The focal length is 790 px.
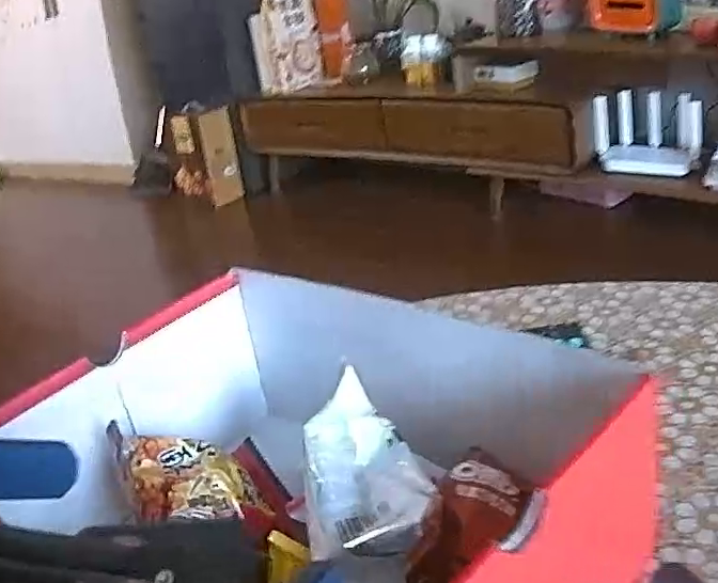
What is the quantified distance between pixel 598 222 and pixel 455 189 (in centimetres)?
51.3

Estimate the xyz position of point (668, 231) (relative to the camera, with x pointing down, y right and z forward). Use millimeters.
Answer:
(-159, 744, 1842)

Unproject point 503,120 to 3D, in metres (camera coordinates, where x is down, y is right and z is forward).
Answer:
(-0.427, 0.345, 1.922)

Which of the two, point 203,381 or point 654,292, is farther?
point 654,292

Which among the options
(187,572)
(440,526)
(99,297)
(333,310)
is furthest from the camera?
(99,297)

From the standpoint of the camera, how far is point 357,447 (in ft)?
1.234

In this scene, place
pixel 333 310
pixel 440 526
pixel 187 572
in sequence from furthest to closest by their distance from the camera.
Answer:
pixel 333 310 → pixel 440 526 → pixel 187 572

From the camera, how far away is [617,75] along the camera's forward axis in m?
1.827

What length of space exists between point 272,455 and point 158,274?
1.820 m

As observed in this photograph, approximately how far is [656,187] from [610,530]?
1.595m

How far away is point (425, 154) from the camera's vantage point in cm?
212.6

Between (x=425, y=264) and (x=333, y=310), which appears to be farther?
(x=425, y=264)

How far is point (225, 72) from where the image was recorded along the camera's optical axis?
8.285 ft

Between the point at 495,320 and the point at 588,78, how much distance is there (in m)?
1.454

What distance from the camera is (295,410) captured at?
50.5cm

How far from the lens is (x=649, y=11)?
1663 millimetres

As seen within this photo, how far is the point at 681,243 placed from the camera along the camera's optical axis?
176.4 centimetres

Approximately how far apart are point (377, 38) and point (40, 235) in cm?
146.4

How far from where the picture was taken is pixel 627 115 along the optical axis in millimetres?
1841

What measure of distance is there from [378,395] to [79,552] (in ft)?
0.979

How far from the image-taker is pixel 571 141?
72.00 inches

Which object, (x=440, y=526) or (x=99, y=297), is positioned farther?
(x=99, y=297)

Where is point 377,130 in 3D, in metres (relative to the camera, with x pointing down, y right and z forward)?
(-0.448, 0.044, 2.203)
